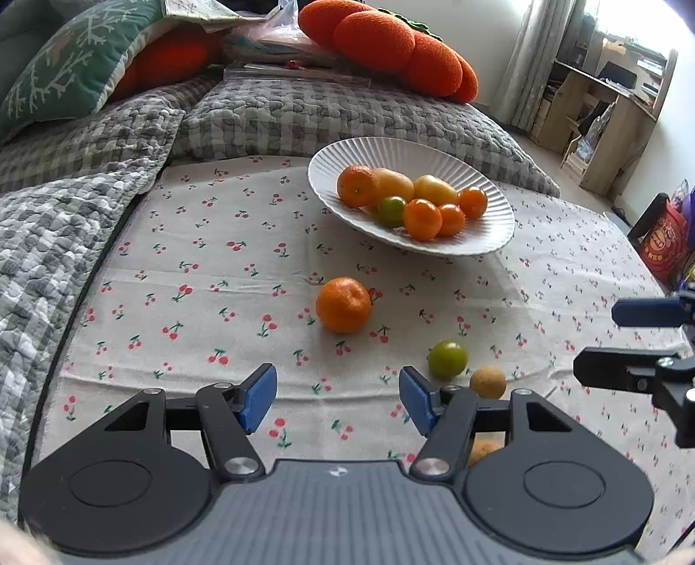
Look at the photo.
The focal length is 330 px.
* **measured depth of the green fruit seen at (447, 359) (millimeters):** 204
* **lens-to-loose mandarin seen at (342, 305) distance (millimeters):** 212
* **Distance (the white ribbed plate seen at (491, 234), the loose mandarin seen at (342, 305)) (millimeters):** 168
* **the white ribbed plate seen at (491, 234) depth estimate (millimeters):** 277
